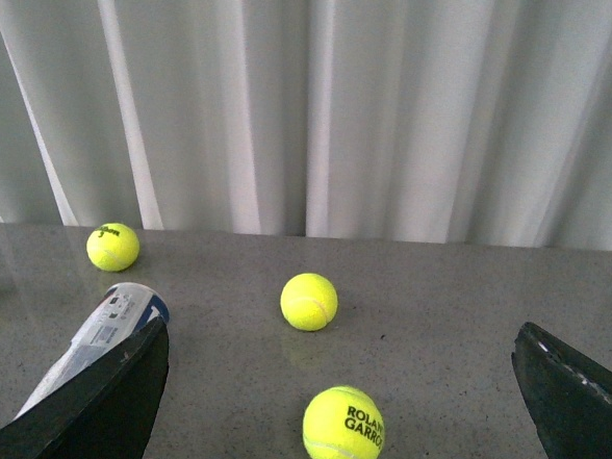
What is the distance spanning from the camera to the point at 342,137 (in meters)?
0.609

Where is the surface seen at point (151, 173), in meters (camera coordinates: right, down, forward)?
(-0.245, -0.089, 0.655)

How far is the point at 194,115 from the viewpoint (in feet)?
2.102

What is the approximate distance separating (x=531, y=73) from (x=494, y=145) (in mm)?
111

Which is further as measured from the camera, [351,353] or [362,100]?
[362,100]

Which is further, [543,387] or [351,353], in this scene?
[351,353]

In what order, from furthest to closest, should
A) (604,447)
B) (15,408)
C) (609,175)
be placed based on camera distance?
(609,175)
(15,408)
(604,447)

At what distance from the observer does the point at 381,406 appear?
40.5cm

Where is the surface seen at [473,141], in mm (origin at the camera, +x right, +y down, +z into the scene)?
(249, -132, 621)

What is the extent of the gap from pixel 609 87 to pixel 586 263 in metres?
0.256

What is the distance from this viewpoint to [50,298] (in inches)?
21.63

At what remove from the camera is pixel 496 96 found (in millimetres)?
599

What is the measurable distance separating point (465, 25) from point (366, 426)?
1.576 ft

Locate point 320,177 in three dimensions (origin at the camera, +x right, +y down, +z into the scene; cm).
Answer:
(2.2, -8.0, 64.6)

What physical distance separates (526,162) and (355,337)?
15.19 inches

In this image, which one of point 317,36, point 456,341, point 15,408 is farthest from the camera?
point 317,36

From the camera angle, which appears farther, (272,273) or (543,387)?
(272,273)

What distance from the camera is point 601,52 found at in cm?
52.5

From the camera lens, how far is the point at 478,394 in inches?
16.45

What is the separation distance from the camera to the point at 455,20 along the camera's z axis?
1.716 feet

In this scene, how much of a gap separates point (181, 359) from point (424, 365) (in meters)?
0.269

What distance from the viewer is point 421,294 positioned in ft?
1.862

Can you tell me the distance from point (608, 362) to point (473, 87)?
1.212 feet
